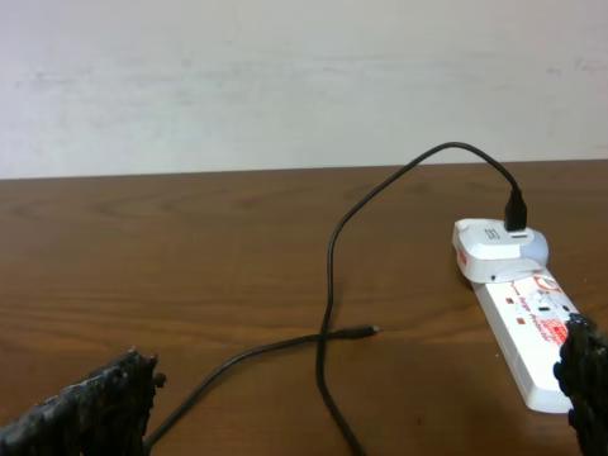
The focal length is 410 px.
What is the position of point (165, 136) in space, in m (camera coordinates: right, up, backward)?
(-0.199, 0.133, -0.613)

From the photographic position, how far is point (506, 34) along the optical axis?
49.6cm

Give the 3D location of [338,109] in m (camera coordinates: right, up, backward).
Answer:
(0.049, 0.164, -0.567)

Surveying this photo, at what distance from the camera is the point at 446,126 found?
0.562 m

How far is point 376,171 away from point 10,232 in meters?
0.458

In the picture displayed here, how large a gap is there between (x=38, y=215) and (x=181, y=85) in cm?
24.5

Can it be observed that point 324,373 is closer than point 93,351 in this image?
Yes

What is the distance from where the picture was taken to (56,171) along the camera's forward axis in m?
0.660

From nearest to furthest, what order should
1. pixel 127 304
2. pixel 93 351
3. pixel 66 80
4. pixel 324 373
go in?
pixel 324 373 → pixel 93 351 → pixel 127 304 → pixel 66 80

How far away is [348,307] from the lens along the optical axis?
0.349m

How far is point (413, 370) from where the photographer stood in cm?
28.6

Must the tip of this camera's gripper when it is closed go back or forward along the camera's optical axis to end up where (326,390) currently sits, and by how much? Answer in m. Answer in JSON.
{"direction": "forward", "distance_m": 0.185}

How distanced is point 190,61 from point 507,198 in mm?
446

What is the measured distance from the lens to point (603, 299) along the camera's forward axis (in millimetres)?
324

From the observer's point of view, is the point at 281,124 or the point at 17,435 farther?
the point at 281,124

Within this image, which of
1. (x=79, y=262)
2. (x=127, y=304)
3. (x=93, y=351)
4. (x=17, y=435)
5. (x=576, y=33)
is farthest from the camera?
(x=576, y=33)

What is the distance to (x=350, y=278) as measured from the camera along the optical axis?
382mm

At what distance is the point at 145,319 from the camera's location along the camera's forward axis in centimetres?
35.8

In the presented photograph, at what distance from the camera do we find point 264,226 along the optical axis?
47.4 cm

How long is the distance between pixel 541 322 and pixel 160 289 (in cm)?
32.2

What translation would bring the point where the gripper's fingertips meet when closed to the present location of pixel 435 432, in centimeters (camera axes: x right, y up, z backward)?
(7.3, -9.1, -15.1)

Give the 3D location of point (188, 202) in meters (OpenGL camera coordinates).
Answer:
(-0.146, 0.033, -0.538)

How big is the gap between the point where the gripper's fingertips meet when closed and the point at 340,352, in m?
0.222

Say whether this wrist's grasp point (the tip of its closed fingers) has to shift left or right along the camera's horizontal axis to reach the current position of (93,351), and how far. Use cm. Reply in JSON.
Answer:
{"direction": "left", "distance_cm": 17.1}

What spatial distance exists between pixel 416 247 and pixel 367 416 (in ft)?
0.648

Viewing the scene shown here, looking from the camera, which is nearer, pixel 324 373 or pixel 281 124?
pixel 324 373

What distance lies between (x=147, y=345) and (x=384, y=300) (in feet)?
0.638
